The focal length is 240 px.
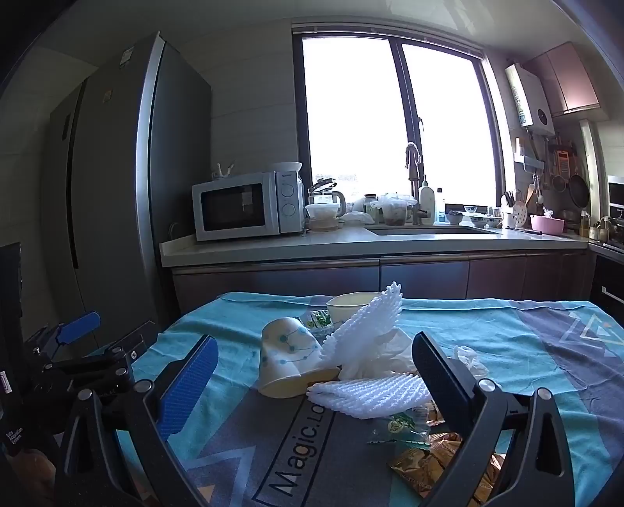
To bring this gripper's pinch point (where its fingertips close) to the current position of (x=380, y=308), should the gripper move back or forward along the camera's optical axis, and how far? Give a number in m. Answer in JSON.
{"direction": "forward", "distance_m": 0.112}

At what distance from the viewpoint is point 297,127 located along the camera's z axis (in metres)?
1.139

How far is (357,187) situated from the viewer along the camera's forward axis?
1313 millimetres

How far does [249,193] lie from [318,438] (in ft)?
2.848

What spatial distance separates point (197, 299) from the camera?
78.0 cm

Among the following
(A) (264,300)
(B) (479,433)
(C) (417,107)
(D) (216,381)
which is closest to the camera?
(B) (479,433)

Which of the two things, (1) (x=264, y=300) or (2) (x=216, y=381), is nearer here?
(2) (x=216, y=381)

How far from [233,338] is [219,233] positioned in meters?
0.667

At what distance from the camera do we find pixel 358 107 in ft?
3.934

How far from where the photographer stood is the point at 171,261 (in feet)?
2.429

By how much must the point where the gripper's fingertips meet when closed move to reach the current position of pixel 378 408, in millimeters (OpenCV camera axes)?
(41, 56, 8)

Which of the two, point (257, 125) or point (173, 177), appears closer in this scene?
point (173, 177)

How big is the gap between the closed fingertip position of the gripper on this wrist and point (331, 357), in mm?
100

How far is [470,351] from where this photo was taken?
0.216m

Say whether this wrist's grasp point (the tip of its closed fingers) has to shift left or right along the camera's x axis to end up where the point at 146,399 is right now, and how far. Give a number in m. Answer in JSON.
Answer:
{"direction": "left", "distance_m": 0.058}

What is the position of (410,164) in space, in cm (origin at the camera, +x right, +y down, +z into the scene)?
(42.6, -47.3, 93.5)

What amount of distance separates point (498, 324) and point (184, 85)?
4.647 feet

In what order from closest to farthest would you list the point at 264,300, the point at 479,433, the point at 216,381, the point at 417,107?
the point at 479,433, the point at 216,381, the point at 264,300, the point at 417,107

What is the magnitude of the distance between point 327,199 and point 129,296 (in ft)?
3.311

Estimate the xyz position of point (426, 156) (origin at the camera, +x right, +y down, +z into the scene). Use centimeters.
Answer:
(70.7, -72.2, 127.2)

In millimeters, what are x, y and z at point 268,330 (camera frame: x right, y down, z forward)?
(-53, 69, 263)

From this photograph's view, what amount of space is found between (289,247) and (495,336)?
1.953 ft

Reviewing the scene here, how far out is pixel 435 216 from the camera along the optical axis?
1164mm

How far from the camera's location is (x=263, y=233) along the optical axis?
904 millimetres

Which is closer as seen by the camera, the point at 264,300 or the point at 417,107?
the point at 264,300

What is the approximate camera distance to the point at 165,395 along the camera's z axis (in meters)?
0.063

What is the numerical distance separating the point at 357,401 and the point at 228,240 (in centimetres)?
90.6
